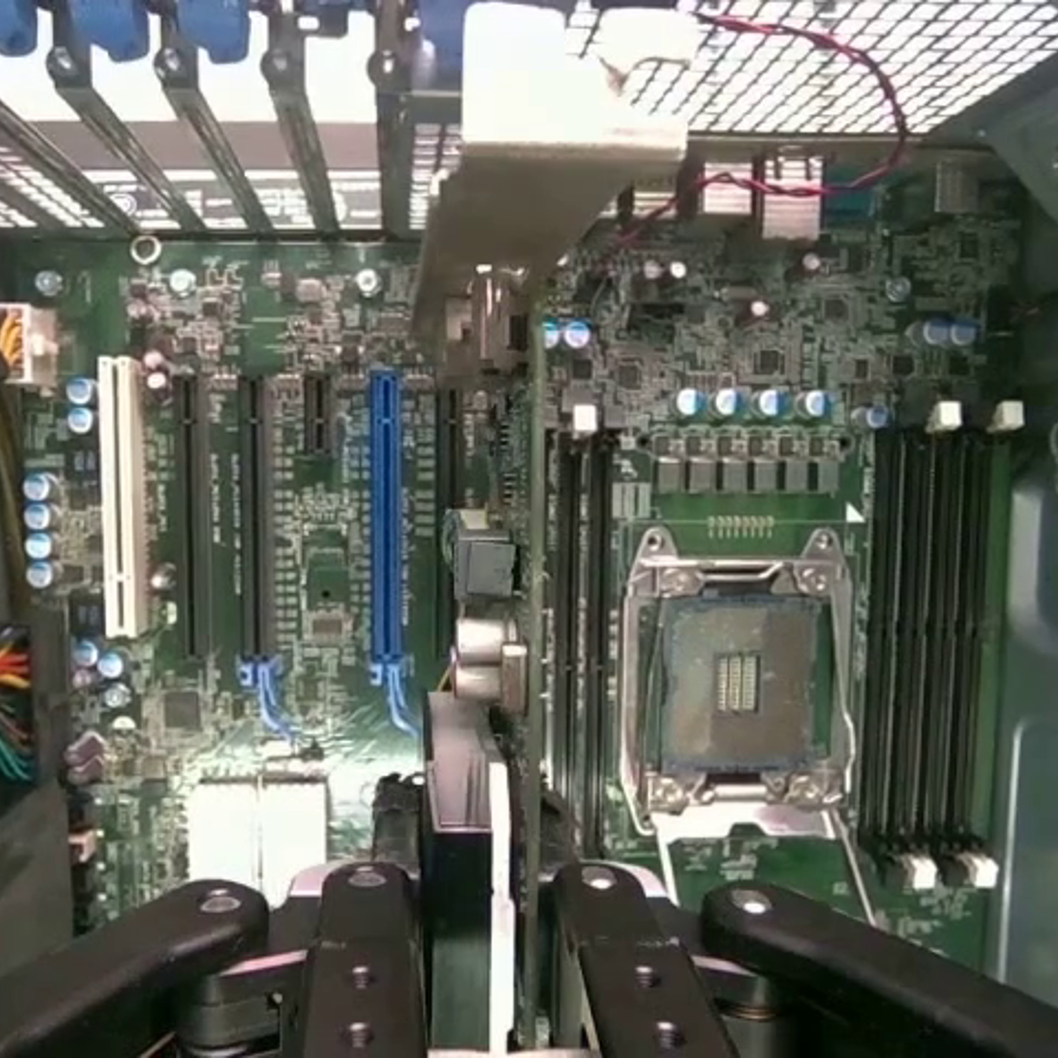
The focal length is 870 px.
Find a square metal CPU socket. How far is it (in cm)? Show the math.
Pixel: (739, 684)
Edges: (736, 598), (736, 772)
Apparent size = 772 - 598 = 174 px
Actual size ~ 5.8 cm
Distance = focal length * actual size / apparent size = 870 * 5.8 / 174 = 29.0 cm
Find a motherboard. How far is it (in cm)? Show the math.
Pixel: (258, 472)
Edges: (28, 540), (986, 573)
Apparent size = sqrt((986 - 28)**2 + (573 - 540)**2) = 959 px
Actual size ~ 30.8 cm
Distance = focal length * actual size / apparent size = 870 * 30.8 / 959 = 27.9 cm
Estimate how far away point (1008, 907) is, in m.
0.29
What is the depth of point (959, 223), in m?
0.28
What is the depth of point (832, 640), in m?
0.28
